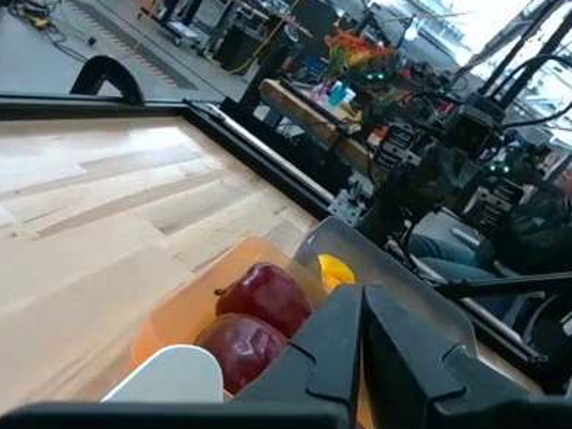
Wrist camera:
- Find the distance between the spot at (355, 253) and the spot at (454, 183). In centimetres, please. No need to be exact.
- 14 cm.
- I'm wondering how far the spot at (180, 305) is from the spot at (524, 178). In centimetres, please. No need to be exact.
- 46 cm.
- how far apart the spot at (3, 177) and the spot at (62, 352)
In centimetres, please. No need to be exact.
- 18 cm.
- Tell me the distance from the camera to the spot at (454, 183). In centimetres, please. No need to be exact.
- 52 cm.
